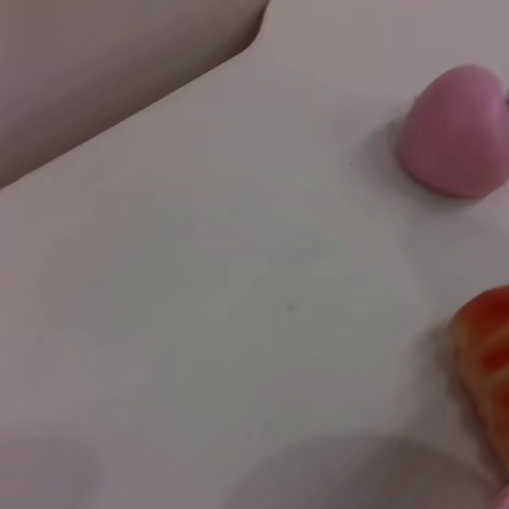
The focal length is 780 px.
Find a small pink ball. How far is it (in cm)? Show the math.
Pixel: (459, 132)
Opposite edges: (435, 192), (494, 74)
Size in the image = √((494 - 435)² + (192 - 74)²) = 132 px
True size ≈ 6.5 cm
Depth = focal length × true size / size in the image = 780 × 6.5 / 132 = 38.4 cm
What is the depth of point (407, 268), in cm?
38.8
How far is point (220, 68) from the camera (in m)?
0.445
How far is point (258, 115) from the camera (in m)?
0.429
